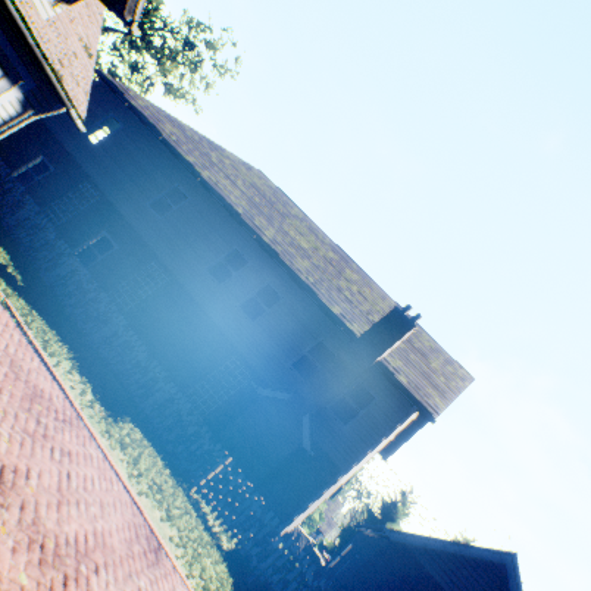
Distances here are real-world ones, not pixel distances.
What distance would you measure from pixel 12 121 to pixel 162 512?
29.3 ft

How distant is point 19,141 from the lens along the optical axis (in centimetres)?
2139

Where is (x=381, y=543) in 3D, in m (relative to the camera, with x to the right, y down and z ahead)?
(2.75, 7.93, 14.17)

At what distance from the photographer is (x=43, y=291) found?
13.0 metres

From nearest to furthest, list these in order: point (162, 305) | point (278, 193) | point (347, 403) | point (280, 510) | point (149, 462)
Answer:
point (149, 462), point (280, 510), point (347, 403), point (162, 305), point (278, 193)

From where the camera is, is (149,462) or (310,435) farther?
(310,435)

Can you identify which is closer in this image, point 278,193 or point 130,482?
point 130,482

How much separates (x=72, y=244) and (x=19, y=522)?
645 inches

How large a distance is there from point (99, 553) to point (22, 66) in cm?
966

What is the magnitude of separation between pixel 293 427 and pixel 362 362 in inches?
125

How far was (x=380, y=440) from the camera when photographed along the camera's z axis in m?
15.0

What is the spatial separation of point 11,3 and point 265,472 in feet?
41.1

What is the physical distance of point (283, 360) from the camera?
16455 millimetres

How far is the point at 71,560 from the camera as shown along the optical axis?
4616mm

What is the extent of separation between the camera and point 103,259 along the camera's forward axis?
61.0 feet

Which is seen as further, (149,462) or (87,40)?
(87,40)

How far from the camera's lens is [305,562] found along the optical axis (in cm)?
1096

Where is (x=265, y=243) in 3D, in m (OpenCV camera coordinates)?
(-1.13, -1.86, 18.12)

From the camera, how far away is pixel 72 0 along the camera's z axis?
33.8 ft

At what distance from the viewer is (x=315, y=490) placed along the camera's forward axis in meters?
14.5

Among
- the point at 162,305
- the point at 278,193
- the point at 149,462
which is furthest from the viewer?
the point at 278,193

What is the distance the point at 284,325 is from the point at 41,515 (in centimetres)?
1257

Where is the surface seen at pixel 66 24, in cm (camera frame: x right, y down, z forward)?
(-501, -587, 1115)
